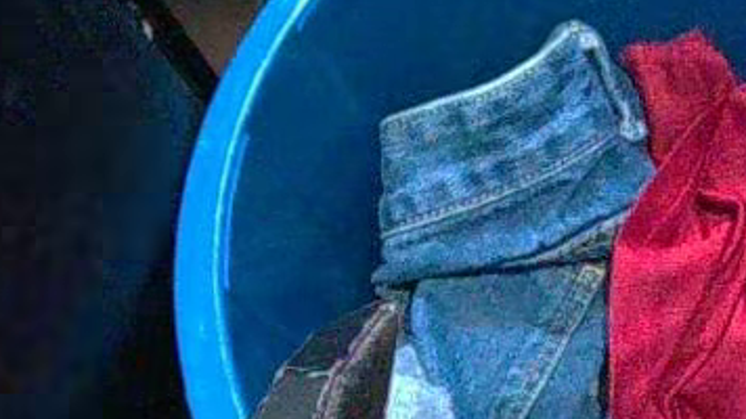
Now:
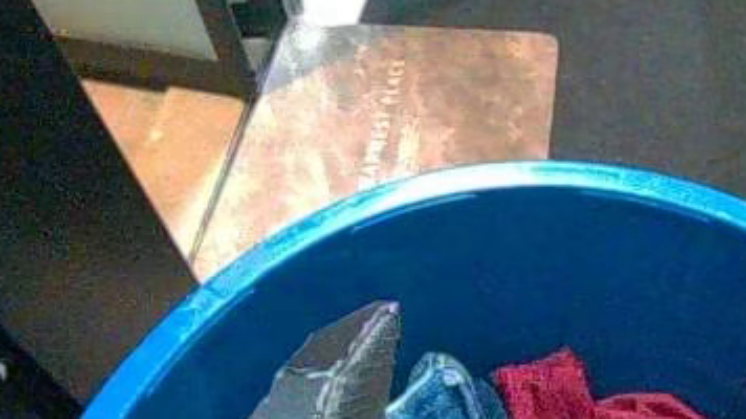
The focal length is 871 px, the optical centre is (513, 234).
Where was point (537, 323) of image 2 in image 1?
out of view
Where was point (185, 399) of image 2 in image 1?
[327, 44]
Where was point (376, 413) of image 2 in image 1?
on the gripper
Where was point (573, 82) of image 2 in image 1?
out of view
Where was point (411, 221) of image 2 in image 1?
out of view
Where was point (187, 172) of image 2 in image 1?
out of view
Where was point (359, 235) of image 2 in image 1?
out of view
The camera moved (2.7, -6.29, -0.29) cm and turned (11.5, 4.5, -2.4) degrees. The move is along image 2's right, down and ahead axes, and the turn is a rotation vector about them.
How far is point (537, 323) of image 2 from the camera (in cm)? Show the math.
Match in image 1: out of view, so can't triangulate
Depth by eye ≈ 38.7 cm
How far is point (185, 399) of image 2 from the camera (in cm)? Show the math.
Match in image 1: (327, 44)
Lens distortion: small
Without the rotation = (327, 44) rotated by (-11.5, -4.5, 2.4) degrees = (264, 211)
Parallax in y = 211 - 399 = -188 px
Pixels from centre = 211 - 234 = -23 px
Depth = (focal length × move down - pixels from centre × move ahead) / parallax = (871 × (-6.29) - (-23) × (-0.29)) / (-188) = (-5478.59 - 6.67) / (-188) = -5485.26 / (-188) = 29.2 cm
